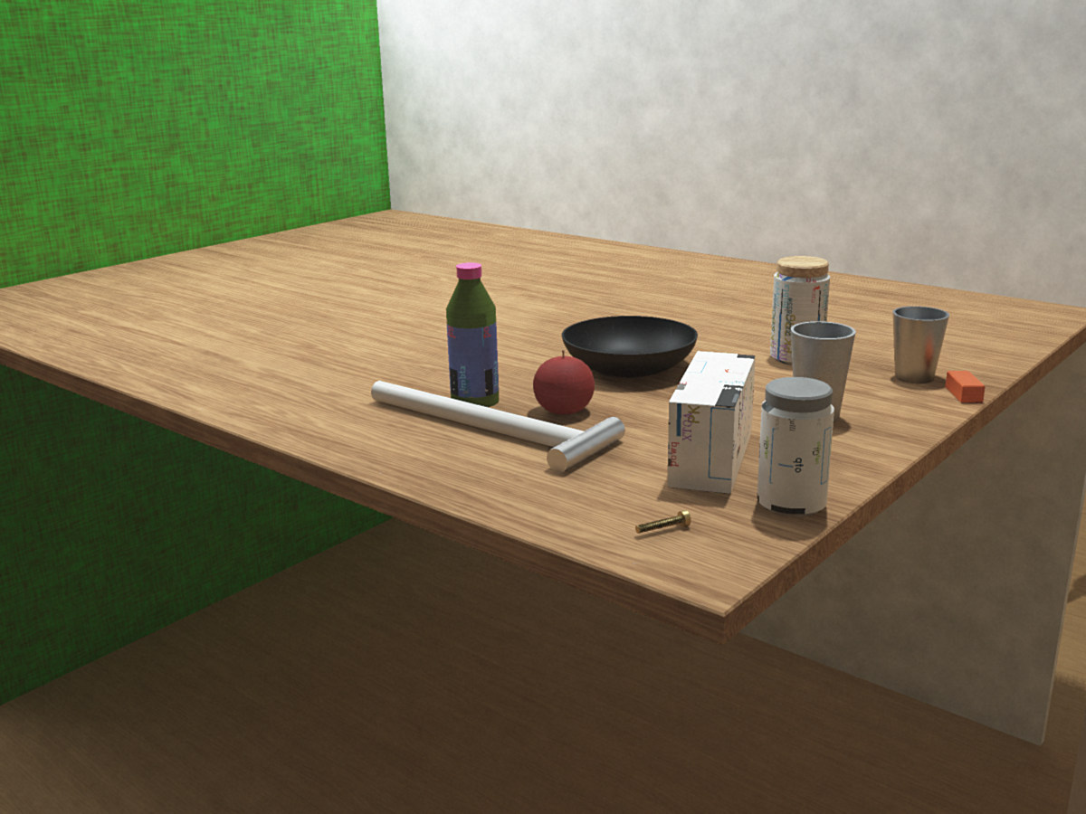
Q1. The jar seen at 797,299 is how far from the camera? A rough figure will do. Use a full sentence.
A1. Measured from the camera, the jar seen at 797,299 is 5 ft away.

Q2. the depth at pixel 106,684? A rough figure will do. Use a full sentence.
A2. Relative to the camera, pixel 106,684 sits at a depth of 7 ft.

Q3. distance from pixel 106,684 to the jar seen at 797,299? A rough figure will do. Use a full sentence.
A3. A string stretched from pixel 106,684 to the jar seen at 797,299 would measure 5 ft.

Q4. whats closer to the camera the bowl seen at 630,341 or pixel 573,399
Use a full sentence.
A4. In the depth comparison of the bowl seen at 630,341 and pixel 573,399, the closer one is pixel 573,399.

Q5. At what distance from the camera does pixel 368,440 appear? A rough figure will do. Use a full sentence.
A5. In this image, the depth of pixel 368,440 is roughly 4 ft.

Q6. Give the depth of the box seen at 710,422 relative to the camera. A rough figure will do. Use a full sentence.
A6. Along the camera's viewing axis, the box seen at 710,422 is 3 ft out.

